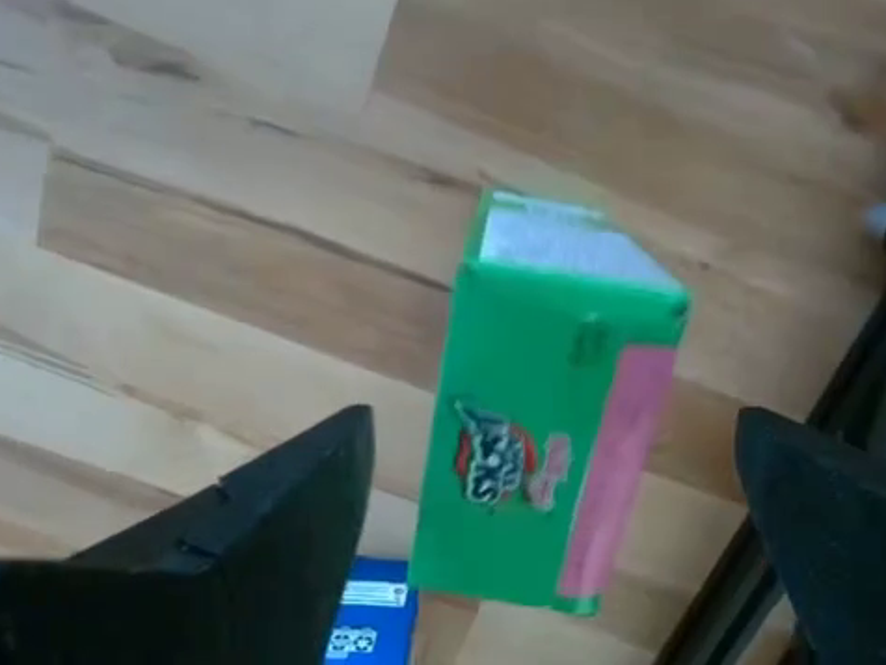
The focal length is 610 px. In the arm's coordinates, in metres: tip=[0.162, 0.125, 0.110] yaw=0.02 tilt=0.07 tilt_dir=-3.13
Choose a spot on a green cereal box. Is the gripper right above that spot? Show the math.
Green cereal box: at (550, 444)
Where the gripper would land: (560, 419)
Gap right in the picture ≈ -0.002 m
Gap up in the picture ≈ -0.005 m
Picture right, in the arm's axes = (cos(yaw), sin(yaw)) = (cos(0.02), sin(0.02)) = (1.000, 0.020)
Picture up, in the arm's axes = (-sin(yaw), cos(yaw)) = (-0.020, 1.000)
Move = gap right × picture right + gap up × picture up = -0.002 × (1.000, 0.020) + (-0.005) × (-0.020, 1.000) = (-0.002, -0.005) m
Goal = tip + move = (0.162, 0.125) + (-0.002, -0.005) = (0.160, 0.120) m
Distance to move = √((-0.002)² + (-0.005)²) = 0.005 m
Lined up (within 0.02 m)? 0.005 < 0.02, so yes
